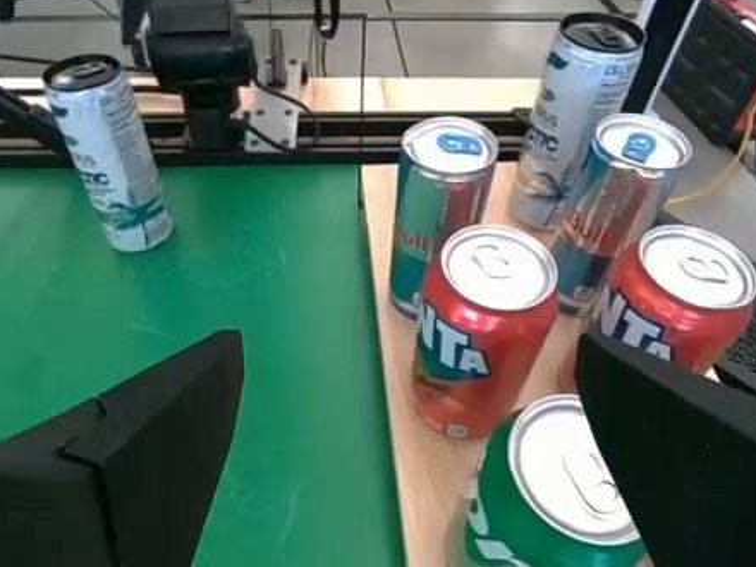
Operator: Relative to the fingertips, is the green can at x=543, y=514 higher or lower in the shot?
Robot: lower
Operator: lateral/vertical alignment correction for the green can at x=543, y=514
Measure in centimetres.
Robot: right: 5.0; down: 8.9
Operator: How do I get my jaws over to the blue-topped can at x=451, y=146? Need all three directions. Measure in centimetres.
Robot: right: 3.8; up: 0.6; forward: 21.1
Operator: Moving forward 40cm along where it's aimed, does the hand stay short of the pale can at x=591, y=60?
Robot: no
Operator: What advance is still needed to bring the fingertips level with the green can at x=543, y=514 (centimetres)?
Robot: 4.7
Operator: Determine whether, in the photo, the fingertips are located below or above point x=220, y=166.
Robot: below
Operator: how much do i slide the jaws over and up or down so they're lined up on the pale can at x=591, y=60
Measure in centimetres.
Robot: right: 13.4; up: 5.0
